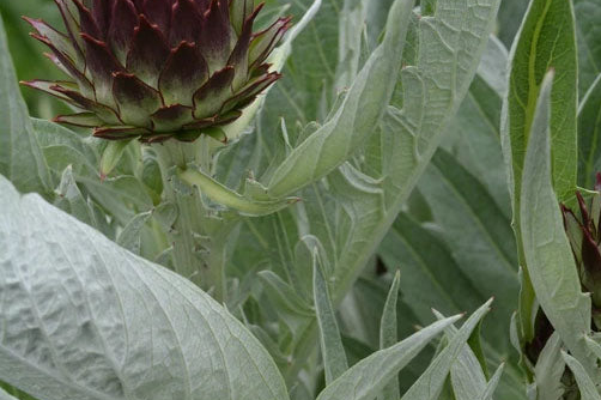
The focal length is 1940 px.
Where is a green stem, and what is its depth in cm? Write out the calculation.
Pixel: (192, 218)
Edge pixels: (174, 140), (217, 300)
Apparent size = √((217 - 174)² + (300 - 140)²) = 166 px
True size ≈ 6.1 cm
Distance from the camera = focal length · true size / apparent size = 1940 · 6.1 / 166 = 71.3 cm
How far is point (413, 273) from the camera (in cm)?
88.2
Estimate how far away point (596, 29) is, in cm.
85.8
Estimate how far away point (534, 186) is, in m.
0.640
